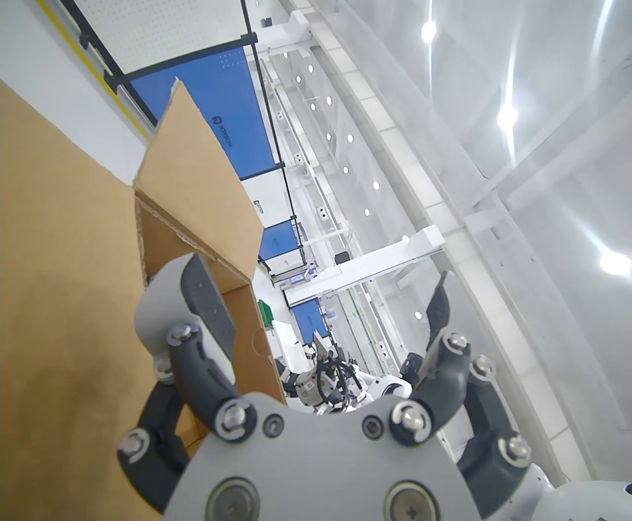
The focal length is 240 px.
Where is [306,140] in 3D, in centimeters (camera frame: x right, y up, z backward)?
(-47.5, 349.2, -680.5)

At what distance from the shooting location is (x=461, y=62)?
343.0 cm

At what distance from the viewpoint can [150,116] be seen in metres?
1.91

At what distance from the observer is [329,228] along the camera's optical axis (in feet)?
21.77

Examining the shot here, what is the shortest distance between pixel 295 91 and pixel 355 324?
7.14 metres

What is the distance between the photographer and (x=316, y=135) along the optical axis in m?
6.83

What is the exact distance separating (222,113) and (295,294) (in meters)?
4.56

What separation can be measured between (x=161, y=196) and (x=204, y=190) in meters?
0.07

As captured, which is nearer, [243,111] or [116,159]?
[116,159]

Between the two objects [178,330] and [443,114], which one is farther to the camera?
[443,114]

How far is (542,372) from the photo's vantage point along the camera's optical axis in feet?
13.13

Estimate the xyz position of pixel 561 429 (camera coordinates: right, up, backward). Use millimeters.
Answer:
(4285, -3062, -3727)

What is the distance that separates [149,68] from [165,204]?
2.29m

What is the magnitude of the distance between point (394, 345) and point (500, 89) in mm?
5744

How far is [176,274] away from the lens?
82 mm

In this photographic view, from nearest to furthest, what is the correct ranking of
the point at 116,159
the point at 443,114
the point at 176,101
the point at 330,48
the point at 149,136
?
the point at 176,101 < the point at 116,159 < the point at 149,136 < the point at 443,114 < the point at 330,48

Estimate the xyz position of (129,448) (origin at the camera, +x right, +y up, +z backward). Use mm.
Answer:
(-54, -53, -61)

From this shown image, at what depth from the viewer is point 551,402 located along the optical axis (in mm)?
3861

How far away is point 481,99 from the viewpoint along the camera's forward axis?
3.42m

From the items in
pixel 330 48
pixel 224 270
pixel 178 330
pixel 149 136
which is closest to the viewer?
pixel 178 330

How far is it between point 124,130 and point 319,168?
5611mm

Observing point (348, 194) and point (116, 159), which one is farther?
point (348, 194)

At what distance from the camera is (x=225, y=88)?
6.363 feet
